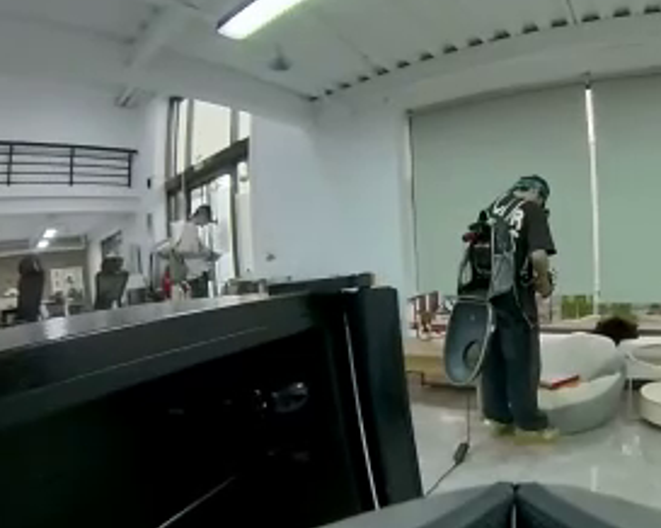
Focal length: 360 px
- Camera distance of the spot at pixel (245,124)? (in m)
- 5.098 m
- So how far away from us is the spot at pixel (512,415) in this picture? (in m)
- 1.801 m
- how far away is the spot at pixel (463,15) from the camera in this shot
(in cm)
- 242.7 cm
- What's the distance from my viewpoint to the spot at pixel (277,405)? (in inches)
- 15.2 in
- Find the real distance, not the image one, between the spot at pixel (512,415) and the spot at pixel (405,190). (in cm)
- 237.9 cm
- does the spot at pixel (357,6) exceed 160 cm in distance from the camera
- yes
